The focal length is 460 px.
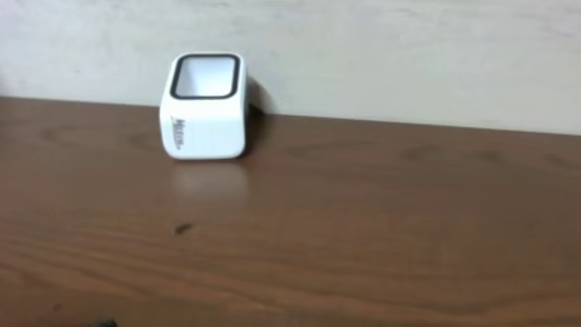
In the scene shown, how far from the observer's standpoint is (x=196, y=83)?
53.4 cm

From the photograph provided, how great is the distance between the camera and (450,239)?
378 millimetres

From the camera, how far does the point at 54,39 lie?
660 mm

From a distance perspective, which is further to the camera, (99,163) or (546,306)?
(99,163)

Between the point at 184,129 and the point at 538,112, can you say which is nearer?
the point at 184,129

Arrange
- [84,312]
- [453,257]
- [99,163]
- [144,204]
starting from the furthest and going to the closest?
[99,163]
[144,204]
[453,257]
[84,312]

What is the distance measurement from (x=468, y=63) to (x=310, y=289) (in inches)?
13.99

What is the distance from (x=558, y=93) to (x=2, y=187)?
617 millimetres

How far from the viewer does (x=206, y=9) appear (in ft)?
1.935

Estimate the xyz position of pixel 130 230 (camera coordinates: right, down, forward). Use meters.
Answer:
(-0.135, 0.058, 0.415)

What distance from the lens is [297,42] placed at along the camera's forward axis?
1.904 feet

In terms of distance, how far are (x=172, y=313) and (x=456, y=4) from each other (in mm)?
434

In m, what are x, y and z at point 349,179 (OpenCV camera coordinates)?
(0.061, 0.016, 0.474)

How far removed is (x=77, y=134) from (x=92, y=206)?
0.581ft

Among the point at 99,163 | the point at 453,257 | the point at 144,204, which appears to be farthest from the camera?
the point at 99,163

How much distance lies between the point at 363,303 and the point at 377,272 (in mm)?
35

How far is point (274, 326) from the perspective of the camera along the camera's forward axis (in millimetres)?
308

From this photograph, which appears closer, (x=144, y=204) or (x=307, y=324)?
(x=307, y=324)

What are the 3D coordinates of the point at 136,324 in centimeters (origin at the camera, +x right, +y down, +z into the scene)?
(-10.2, 10.8, 31.9)

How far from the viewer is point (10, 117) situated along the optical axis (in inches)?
25.44

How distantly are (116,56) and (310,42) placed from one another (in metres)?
0.263

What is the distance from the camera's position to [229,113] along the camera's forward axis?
19.46 inches

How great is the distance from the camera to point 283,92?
61.7cm
